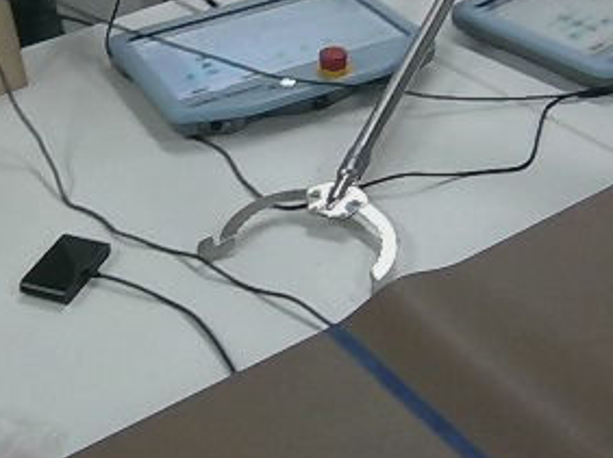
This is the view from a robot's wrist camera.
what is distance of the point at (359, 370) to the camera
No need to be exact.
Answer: Somewhere near 57 centimeters.
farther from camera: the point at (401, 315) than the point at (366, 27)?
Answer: no
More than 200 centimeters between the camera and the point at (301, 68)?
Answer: no
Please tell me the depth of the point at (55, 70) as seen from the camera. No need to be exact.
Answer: The depth is 110 centimeters.
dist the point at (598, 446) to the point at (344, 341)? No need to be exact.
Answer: It comes to 15 centimeters.
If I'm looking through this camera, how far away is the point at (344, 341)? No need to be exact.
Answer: I'd estimate 58 centimeters.
